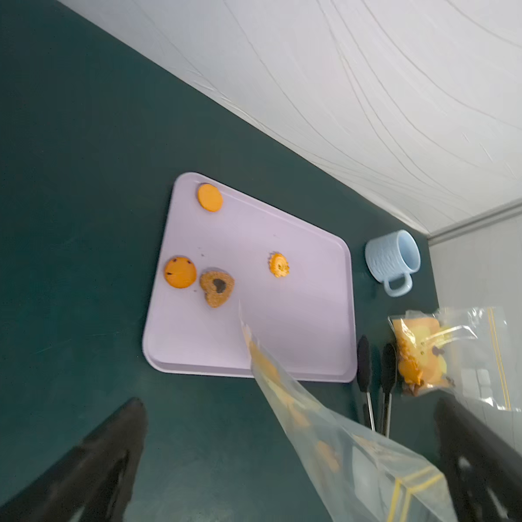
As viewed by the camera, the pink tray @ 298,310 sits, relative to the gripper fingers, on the right.
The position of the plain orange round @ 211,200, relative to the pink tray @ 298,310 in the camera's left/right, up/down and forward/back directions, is 13.6 cm left, 17.0 cm up and 5.3 cm back.
